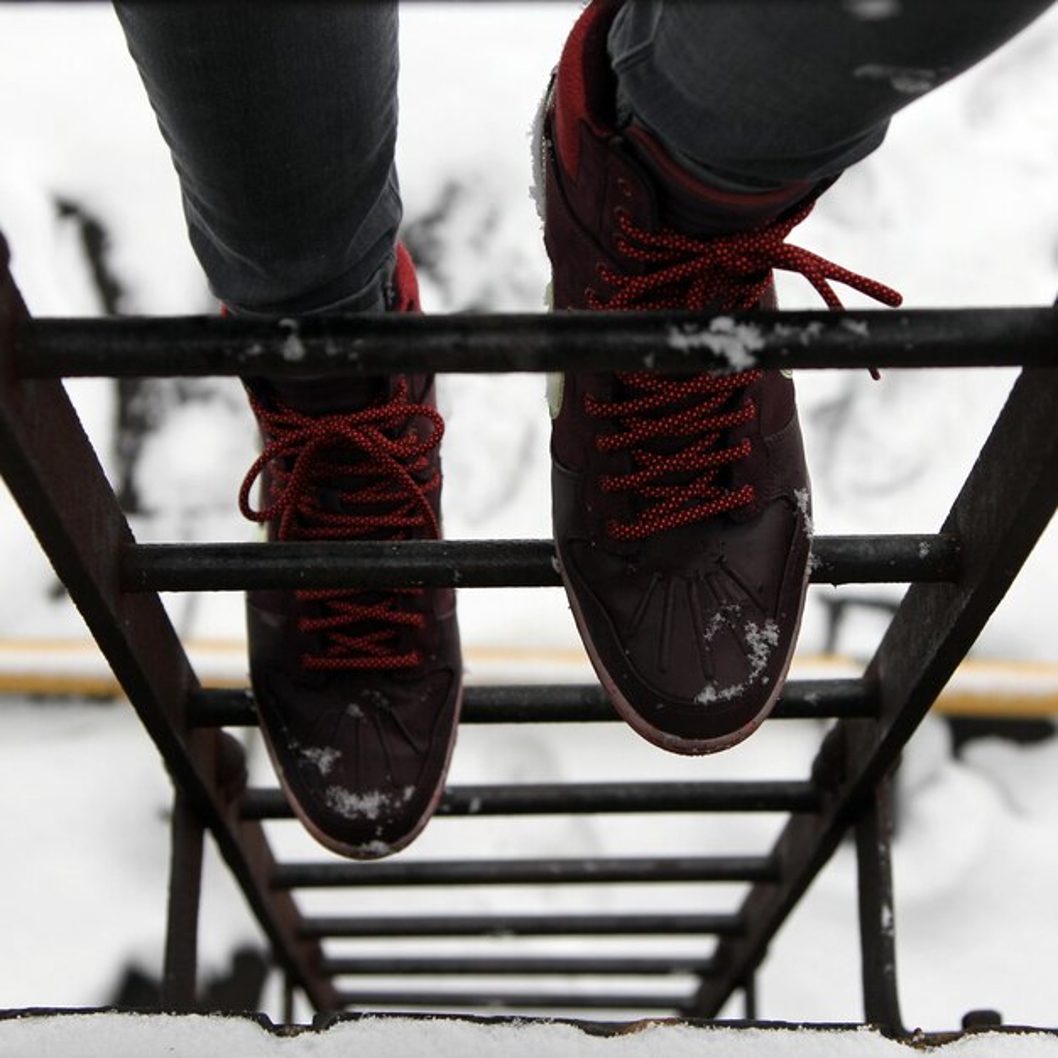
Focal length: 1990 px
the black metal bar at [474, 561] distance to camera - 86 cm.
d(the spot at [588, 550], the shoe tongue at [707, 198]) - 18 cm.
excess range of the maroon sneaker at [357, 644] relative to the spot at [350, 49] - 21 cm.
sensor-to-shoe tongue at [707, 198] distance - 76 cm.
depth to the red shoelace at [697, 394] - 83 cm.
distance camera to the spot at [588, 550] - 87 cm.
